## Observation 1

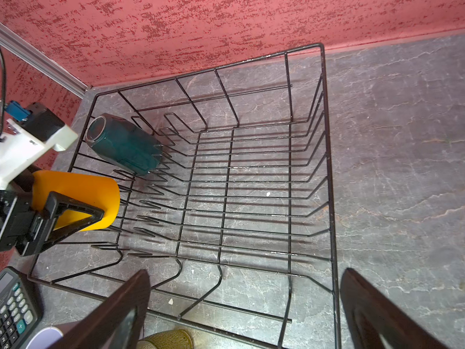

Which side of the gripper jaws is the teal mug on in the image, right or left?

left

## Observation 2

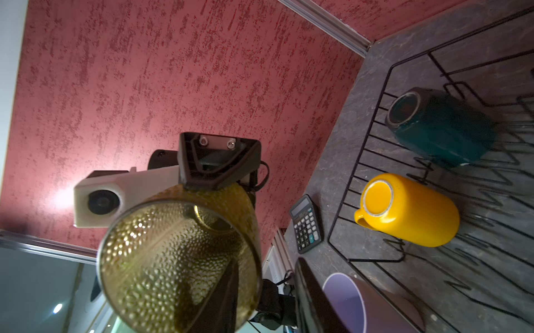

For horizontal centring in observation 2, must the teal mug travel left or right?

left

